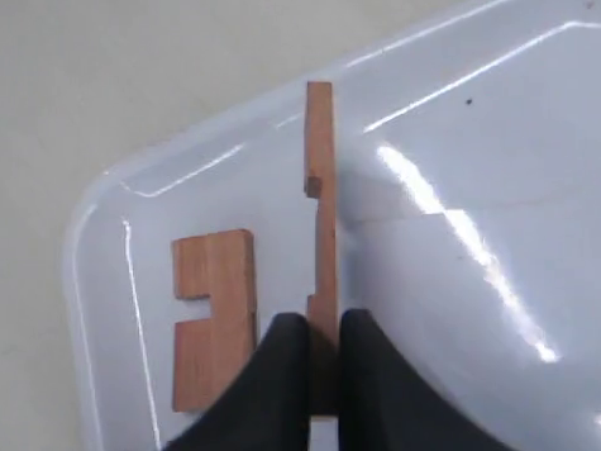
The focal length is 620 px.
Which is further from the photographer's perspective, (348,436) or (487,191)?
(487,191)

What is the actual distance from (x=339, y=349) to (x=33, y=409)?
0.135 meters

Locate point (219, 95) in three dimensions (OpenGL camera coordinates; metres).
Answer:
(-0.027, 0.043, -0.206)

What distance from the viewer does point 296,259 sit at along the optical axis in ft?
0.589

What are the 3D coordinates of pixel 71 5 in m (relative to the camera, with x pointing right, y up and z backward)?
(-0.090, 0.086, -0.244)

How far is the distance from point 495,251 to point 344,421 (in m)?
0.079

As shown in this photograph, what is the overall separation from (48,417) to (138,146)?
0.298ft

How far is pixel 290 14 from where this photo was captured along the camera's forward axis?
0.670ft

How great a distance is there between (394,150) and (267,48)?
0.189 ft

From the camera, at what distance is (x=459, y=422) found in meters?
0.078

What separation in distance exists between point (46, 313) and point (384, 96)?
0.129m

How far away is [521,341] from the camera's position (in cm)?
15.6

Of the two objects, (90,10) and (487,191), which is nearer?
(487,191)

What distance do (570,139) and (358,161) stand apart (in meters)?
0.057

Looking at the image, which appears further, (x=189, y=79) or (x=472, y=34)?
(x=189, y=79)

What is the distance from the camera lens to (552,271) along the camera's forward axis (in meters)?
0.158

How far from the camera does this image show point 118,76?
225 millimetres

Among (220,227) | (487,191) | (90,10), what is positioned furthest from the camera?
(90,10)

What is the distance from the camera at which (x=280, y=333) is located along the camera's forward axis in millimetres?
106

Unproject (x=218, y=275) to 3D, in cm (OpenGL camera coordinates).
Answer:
(-2.3, -1.4, -17.8)

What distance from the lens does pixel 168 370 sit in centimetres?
18.5

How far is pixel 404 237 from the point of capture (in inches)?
6.78

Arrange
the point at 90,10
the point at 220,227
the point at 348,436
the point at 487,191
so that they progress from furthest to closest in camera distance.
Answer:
1. the point at 90,10
2. the point at 220,227
3. the point at 487,191
4. the point at 348,436
